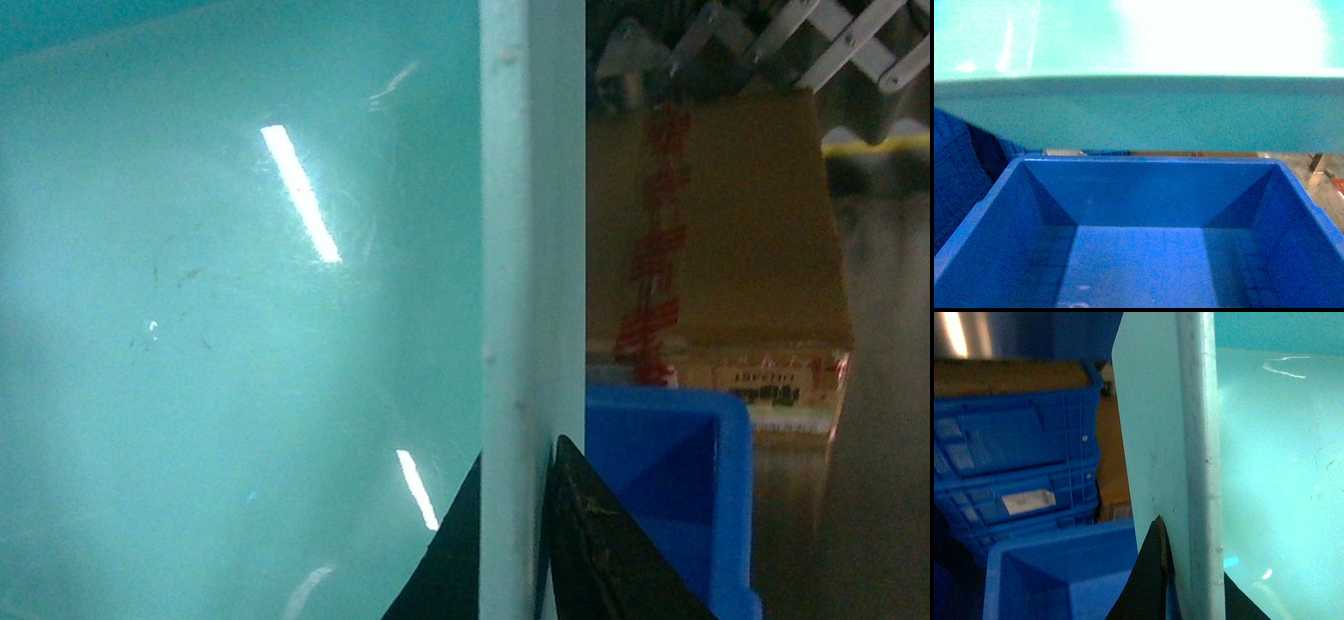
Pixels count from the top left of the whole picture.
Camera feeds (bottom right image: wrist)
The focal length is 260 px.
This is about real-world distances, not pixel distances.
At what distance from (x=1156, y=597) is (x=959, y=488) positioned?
50.5 cm

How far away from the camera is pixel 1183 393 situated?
0.199 feet

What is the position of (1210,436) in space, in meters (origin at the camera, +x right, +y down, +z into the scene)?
(0.015, -0.006, 0.056)

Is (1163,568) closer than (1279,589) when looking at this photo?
Yes

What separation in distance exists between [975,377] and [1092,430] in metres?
0.196

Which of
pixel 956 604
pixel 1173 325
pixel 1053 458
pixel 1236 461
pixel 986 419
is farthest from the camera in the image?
pixel 956 604

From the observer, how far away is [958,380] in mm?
407

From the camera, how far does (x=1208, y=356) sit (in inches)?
2.16

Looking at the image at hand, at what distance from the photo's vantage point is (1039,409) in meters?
0.419

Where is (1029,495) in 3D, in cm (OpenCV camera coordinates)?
(-21.4, 5.8, 52.4)

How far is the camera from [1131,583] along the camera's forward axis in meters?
0.067

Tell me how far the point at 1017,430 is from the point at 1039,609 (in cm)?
30.9

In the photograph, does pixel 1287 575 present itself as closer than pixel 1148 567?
No

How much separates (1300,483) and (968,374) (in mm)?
473

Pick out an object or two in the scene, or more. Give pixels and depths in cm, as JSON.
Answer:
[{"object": "stacked blue crates", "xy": [1015, 466], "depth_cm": 47.8}]

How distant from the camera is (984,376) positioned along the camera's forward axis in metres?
0.425

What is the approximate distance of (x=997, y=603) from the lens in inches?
12.33

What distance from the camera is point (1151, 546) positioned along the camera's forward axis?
0.078 meters
